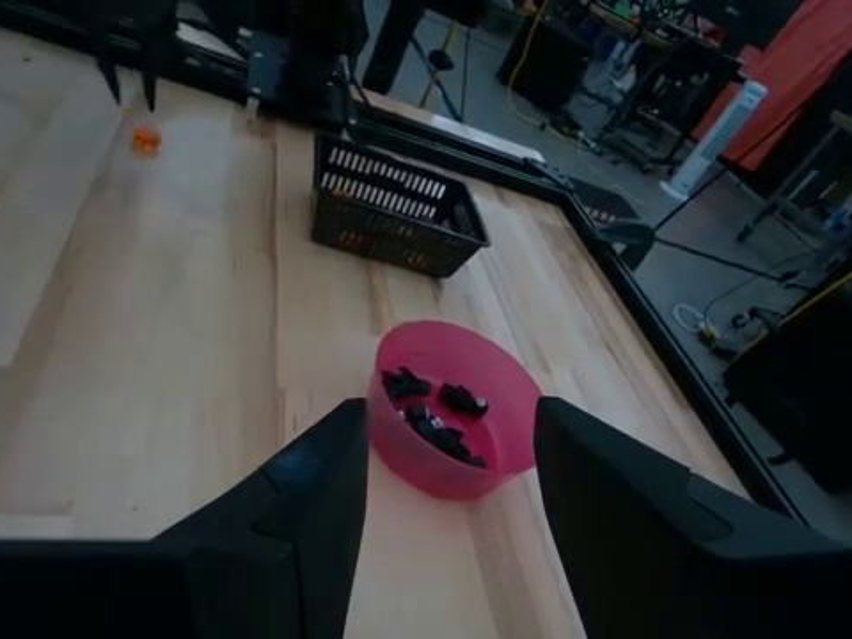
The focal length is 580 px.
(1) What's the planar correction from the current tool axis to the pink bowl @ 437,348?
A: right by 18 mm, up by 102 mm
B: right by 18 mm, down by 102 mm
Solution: B
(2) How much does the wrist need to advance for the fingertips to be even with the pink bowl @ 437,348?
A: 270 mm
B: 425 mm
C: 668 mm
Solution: A
